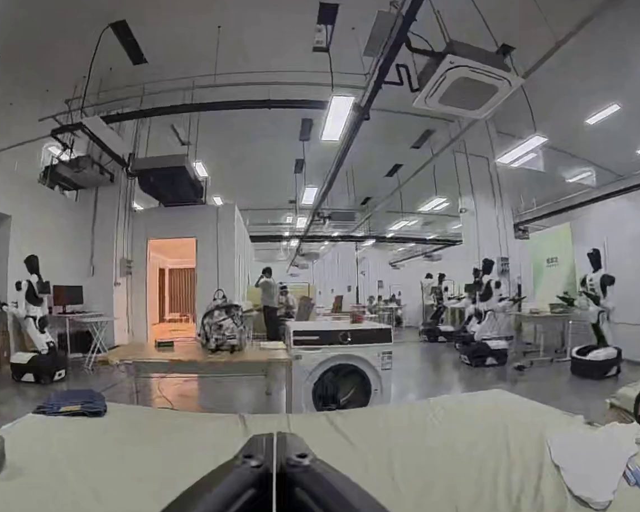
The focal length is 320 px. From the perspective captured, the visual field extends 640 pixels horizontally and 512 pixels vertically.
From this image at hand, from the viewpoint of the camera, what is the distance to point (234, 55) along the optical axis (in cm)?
483.0

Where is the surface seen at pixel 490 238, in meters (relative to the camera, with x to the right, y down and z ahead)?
(3.845, -0.476, 6.590)

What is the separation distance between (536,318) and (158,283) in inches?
289.58

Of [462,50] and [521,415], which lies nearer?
[521,415]

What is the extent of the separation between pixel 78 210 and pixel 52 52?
322.9cm

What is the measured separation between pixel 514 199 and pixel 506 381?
5.401 m

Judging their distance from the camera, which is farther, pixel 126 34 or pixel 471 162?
pixel 471 162

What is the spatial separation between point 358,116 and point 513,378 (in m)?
4.088

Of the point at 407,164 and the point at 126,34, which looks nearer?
the point at 126,34

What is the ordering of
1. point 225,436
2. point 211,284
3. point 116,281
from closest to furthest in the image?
1. point 225,436
2. point 116,281
3. point 211,284

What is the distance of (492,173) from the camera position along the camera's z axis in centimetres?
679.1

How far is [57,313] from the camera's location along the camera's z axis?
400.3cm

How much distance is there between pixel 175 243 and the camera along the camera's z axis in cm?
648.4

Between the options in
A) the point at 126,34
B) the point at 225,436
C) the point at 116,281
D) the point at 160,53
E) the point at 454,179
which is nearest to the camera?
the point at 225,436

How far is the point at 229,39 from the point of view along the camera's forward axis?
441.5 centimetres

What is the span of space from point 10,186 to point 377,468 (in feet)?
19.066

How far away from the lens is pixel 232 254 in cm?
653.6

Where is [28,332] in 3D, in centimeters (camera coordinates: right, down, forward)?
(-332.2, 79.3, 251.3)

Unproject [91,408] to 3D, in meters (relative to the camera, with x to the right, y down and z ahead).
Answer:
(-0.789, 0.522, 0.817)

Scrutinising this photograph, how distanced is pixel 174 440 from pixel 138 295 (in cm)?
619.0

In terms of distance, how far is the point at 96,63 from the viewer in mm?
4124

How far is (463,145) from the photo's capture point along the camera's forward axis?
699.4cm

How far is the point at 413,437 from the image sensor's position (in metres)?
0.855
